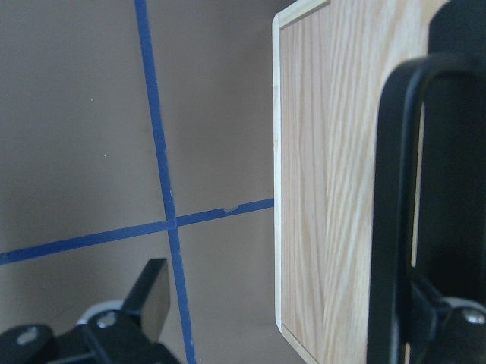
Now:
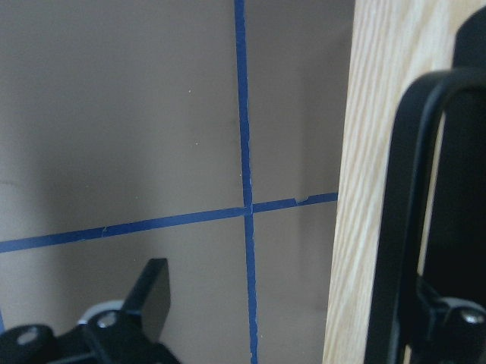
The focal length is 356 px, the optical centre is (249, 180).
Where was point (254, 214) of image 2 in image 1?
[178, 227]
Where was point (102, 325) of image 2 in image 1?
on the gripper
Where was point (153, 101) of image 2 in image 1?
[50, 113]
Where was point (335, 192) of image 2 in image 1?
[267, 199]
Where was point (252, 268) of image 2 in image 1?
[182, 286]
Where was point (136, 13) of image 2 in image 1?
[23, 19]
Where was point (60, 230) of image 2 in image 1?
out of view
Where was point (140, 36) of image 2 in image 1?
[30, 44]
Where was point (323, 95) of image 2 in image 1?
[243, 98]
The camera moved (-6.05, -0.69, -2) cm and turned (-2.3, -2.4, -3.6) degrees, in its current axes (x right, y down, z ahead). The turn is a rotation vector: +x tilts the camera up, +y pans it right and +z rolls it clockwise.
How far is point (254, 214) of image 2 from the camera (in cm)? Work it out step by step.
Same point in image 1: (178, 227)
Lens distortion: small
Without the rotation = (178, 227) rotated by (2.3, 2.4, 3.6) degrees = (191, 208)
Parallax in x = 191 − 254 = -63 px
Pixels from centre = 191 − 249 = -58 px
Depth = (focal length × move right − pixels from centre × move ahead) / parallax = (356 × (-6.05) − (-58) × (-2)) / (-63) = (-2153.8 − 116) / (-63) = -2269.8 / (-63) = 36.0 cm
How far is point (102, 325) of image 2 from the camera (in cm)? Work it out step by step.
Same point in image 1: it moves with the camera, so can't triangulate
Estimated depth ≈ 9.6 cm
